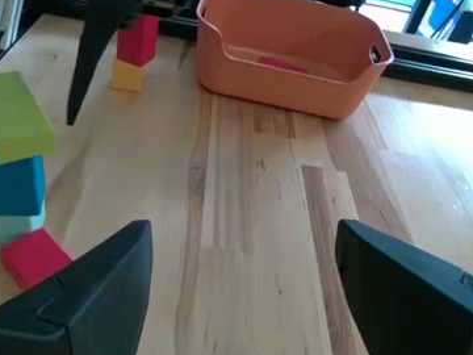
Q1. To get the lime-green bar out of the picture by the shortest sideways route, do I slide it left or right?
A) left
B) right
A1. A

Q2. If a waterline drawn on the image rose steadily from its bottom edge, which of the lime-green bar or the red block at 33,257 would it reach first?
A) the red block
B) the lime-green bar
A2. A

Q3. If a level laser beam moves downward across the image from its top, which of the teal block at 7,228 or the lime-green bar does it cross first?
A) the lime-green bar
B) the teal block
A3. A

